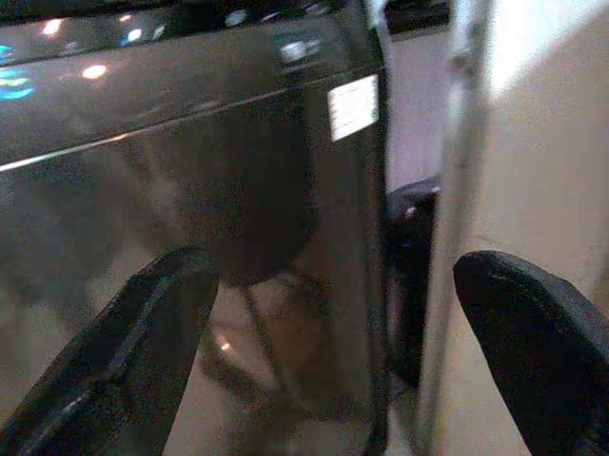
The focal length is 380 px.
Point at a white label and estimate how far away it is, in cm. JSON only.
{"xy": [352, 107], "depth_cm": 37.6}
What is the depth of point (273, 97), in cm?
30.9
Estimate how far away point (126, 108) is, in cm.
23.9
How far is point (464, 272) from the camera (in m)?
0.097
